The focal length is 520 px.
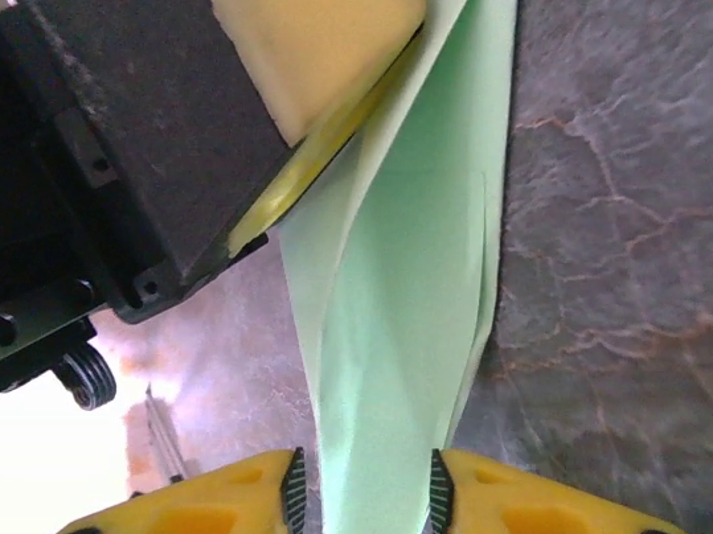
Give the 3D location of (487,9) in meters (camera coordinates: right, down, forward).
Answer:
(0.022, -0.043, 0.087)

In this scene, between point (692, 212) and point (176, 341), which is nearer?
point (692, 212)

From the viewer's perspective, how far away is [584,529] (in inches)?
2.56

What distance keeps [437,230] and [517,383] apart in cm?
3.4

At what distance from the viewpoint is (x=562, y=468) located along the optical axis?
0.087 meters

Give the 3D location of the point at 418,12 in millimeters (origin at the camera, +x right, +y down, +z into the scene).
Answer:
(11, -46, 94)

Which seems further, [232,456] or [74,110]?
[232,456]

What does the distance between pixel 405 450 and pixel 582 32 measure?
95 millimetres

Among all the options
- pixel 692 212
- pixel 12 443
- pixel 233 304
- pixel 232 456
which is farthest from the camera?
pixel 12 443

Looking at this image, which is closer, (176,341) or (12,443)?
(176,341)

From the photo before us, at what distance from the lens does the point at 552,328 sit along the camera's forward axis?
0.282 ft

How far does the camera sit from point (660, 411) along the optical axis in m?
0.070

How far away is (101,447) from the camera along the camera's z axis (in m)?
0.663

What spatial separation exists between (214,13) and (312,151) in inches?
1.10

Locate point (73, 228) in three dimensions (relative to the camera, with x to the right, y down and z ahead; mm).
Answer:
(-58, -8, 106)

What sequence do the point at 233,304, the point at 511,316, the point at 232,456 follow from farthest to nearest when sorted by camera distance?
1. the point at 232,456
2. the point at 233,304
3. the point at 511,316

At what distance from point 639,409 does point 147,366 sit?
64.9 centimetres

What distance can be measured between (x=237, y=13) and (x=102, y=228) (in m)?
0.053

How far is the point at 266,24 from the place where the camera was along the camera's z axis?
8.3 cm

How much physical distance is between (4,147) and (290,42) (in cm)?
6.0

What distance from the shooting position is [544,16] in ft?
0.265

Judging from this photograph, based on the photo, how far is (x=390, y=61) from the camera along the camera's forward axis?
9.5cm

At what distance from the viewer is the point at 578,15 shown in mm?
76
